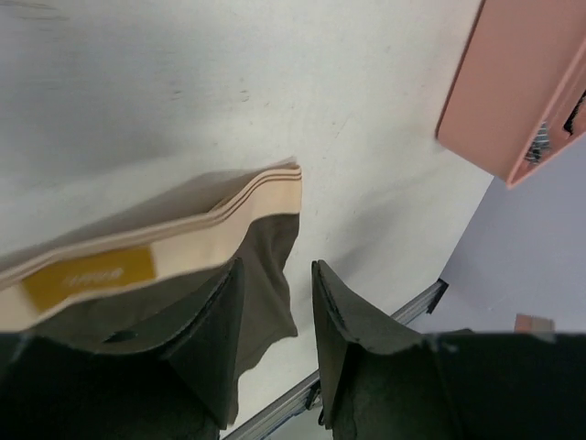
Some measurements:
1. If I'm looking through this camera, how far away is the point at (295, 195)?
25.0cm from the camera.
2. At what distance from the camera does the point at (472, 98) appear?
Around 31.0cm.
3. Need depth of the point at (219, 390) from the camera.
It's 9.7cm away.
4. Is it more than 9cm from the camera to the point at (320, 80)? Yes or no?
yes
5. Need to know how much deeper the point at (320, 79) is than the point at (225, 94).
Something like 3.6cm.
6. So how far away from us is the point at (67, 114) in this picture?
It's roughly 13.5cm from the lens.
